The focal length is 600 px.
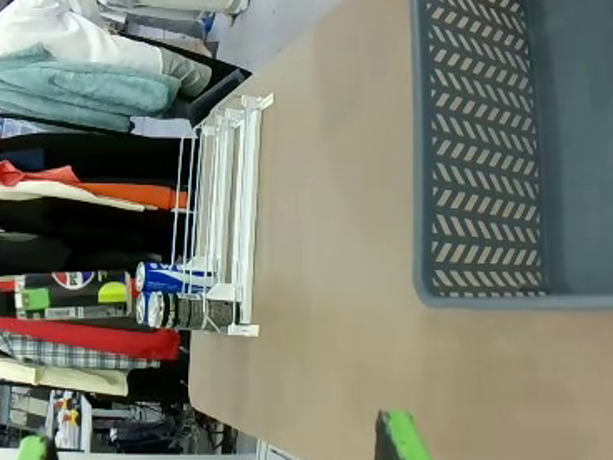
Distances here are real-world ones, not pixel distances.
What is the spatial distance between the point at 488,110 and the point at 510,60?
59 mm

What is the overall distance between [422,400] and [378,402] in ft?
0.230

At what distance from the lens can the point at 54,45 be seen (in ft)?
6.364

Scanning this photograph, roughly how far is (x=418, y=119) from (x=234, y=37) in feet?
10.946

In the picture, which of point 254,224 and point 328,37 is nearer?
point 328,37

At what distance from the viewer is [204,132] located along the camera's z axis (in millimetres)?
1197

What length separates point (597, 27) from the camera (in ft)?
1.356

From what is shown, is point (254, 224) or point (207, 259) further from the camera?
point (207, 259)

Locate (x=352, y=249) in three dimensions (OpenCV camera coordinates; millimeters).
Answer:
(53, 22, 690)

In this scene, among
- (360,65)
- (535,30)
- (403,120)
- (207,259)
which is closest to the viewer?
(535,30)

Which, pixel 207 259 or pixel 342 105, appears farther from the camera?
pixel 207 259

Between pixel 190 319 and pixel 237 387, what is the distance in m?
0.137

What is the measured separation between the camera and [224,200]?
1.044 m

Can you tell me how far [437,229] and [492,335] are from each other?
0.147 meters

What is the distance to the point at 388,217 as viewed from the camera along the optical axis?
2.086ft

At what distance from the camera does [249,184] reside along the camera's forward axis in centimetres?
95.5

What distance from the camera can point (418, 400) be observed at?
1.819 ft

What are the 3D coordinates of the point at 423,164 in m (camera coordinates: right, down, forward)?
(0.078, -0.043, 0.394)

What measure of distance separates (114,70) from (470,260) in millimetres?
1919

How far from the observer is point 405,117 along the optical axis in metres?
0.626

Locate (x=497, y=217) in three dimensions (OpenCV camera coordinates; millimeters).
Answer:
(139, -9, 426)

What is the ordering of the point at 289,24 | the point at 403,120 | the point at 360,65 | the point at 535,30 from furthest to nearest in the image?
the point at 289,24 → the point at 360,65 → the point at 403,120 → the point at 535,30

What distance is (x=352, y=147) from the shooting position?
714 mm
